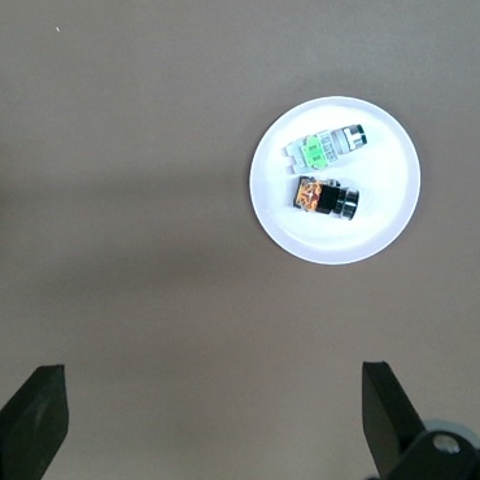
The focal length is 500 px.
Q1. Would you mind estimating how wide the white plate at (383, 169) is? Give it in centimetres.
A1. About 18 centimetres, judging by the image.

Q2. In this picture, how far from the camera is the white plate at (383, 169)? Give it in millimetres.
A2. Roughly 558 millimetres.

